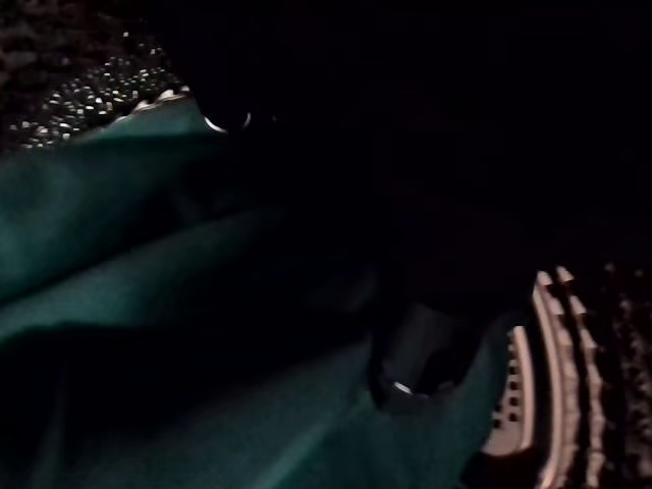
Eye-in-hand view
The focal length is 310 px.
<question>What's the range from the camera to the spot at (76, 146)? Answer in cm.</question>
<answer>9.9 cm</answer>
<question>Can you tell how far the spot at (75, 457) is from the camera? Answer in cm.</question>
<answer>6.5 cm</answer>
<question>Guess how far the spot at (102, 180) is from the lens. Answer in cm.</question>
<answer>9.7 cm</answer>
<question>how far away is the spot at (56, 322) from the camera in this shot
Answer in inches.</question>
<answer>3.2 in</answer>
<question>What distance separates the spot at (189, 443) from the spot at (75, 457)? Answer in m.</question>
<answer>0.023 m</answer>
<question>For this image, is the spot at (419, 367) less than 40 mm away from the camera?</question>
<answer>Nope</answer>
